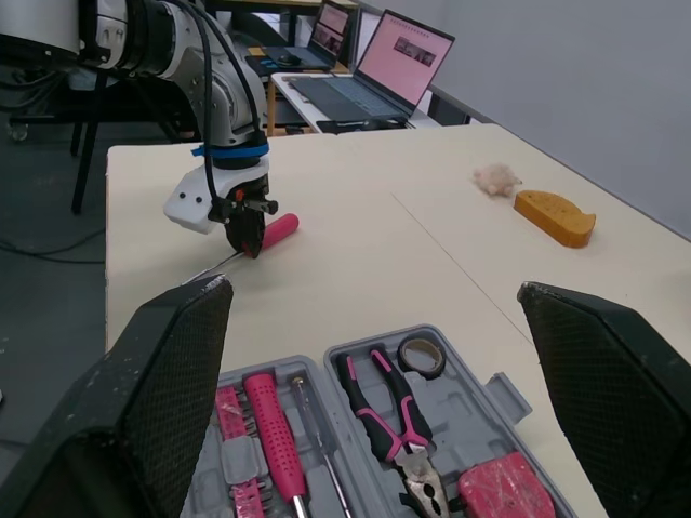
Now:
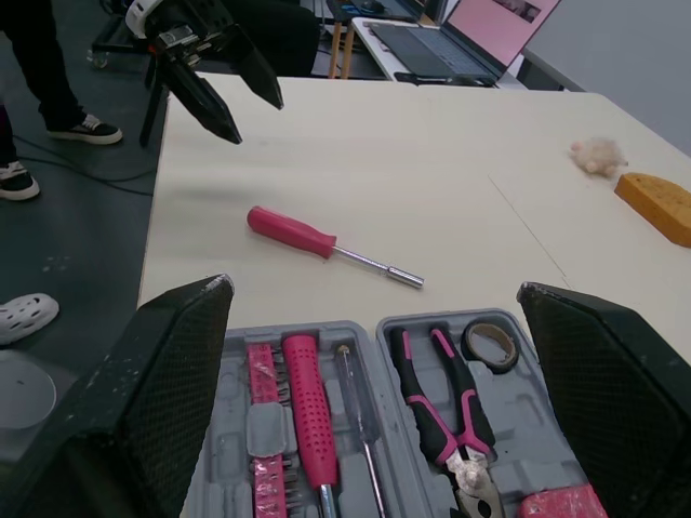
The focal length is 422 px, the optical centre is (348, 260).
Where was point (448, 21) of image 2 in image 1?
[358, 68]
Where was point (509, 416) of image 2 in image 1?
[443, 412]
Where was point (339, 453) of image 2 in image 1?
[304, 469]
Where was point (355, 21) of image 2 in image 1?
[274, 76]
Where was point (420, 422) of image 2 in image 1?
[369, 430]
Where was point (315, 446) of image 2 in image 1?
[283, 465]
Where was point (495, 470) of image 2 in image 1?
[435, 458]
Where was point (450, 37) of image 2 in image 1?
[362, 83]
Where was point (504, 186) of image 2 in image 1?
[421, 217]
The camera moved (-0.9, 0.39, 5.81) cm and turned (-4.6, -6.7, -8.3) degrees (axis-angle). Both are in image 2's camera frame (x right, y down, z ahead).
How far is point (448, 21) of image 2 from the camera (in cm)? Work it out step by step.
Same point in image 1: (358, 68)
Lens distortion: small
With the camera's turn undone = (358, 68) rotated by (4.6, 6.7, 8.3) degrees = (441, 30)
Shift in y = 30 − 21 = 9 px, too small to triangulate
Depth ≈ 126.9 cm
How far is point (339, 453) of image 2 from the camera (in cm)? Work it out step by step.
Same point in image 1: (304, 469)
Lens distortion: small
With the camera's turn undone = (304, 469) rotated by (4.6, 6.7, 8.3) degrees = (328, 422)
Shift in y = 422 − 453 = -31 px
Pixels from centre = 422 − 260 = 162 px
Depth = (focal length × move down − pixels from centre × move ahead) ÷ shift = (422 × 0.39 − 162 × 5.81) ÷ (-31) = (164.58 − 941.22) ÷ (-31) = -776.64 ÷ (-31) = 25.1 cm
